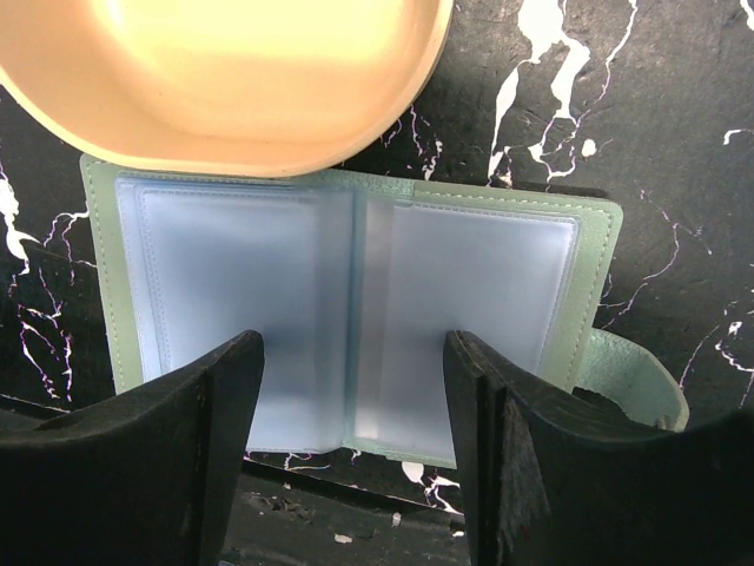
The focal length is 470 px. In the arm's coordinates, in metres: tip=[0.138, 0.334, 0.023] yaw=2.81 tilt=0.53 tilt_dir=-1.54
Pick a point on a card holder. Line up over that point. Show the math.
Card holder: pixel (351, 268)
Spot straight below the gripper: (357, 329)
Offset right in the image: about -0.001 m
Offset up in the image: about 0.022 m
Image right, in the arm's axes = (cos(yaw), sin(yaw)) = (cos(2.81), sin(2.81)) = (-0.946, 0.326)
Image up, in the arm's axes = (-sin(yaw), cos(yaw)) = (-0.326, -0.946)
Move = offset right * image right + offset up * image up = -0.001 * (-0.946, 0.326) + 0.022 * (-0.326, -0.946) = (-0.006, -0.021) m
Goal = tip + move = (0.138, 0.334) + (-0.006, -0.021) = (0.132, 0.313) m
Distance to move = sqrt((-0.006)^2 + (-0.021)^2) = 0.022 m
Lined up before moving (within 0.02 m)? 0.022 >= 0.02, so no
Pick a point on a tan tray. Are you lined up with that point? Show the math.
Tan tray: pixel (233, 87)
Spot straight below the gripper: (357, 329)
Offset right in the image: about -0.034 m
Offset up in the image: about 0.075 m
Image right, in the arm's axes = (cos(yaw), sin(yaw)) = (cos(2.81), sin(2.81)) = (-0.946, 0.326)
Image up, in the arm's axes = (-sin(yaw), cos(yaw)) = (-0.326, -0.946)
Move = offset right * image right + offset up * image up = -0.034 * (-0.946, 0.326) + 0.075 * (-0.326, -0.946) = (0.008, -0.082) m
Goal = tip + move = (0.138, 0.334) + (0.008, -0.082) = (0.146, 0.252) m
Distance to move = sqrt(0.008^2 + (-0.082)^2) = 0.082 m
Lined up (within 0.02 m)? 0.082 >= 0.02, so no
